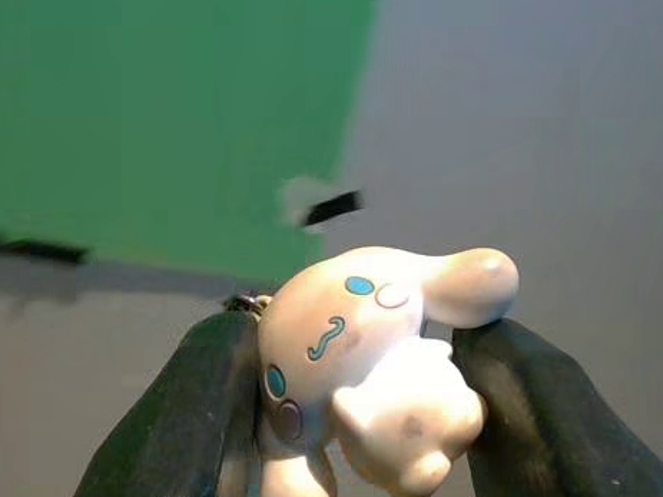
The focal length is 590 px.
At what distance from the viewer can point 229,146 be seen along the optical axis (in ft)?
1.435

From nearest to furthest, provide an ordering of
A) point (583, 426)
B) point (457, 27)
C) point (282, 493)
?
point (583, 426) < point (282, 493) < point (457, 27)

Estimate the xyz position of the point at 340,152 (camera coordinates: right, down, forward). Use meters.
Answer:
(0.006, -0.073, 0.455)

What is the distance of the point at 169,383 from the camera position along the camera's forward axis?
7.2cm

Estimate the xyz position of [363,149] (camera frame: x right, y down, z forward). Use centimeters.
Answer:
(2.4, -7.6, 45.9)

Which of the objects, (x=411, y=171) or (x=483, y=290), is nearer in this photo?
(x=483, y=290)

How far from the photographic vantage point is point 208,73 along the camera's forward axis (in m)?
0.414

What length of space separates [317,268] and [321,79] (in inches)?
14.06

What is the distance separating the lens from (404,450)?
76 millimetres

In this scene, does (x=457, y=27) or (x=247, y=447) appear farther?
(x=457, y=27)

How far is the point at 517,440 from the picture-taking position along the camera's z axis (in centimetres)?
7.1

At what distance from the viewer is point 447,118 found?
0.461 meters

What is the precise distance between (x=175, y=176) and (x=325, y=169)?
0.114 m

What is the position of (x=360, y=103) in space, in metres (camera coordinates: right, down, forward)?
(0.021, -0.107, 0.444)

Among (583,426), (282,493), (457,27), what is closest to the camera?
(583,426)

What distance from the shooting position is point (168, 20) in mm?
395

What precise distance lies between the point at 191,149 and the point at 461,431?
389 millimetres

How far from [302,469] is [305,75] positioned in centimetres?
37.4

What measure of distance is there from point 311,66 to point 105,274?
23.0 centimetres

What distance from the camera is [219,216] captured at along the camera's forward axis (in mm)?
459

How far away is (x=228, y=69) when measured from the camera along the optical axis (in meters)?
0.414

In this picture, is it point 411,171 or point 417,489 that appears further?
point 411,171
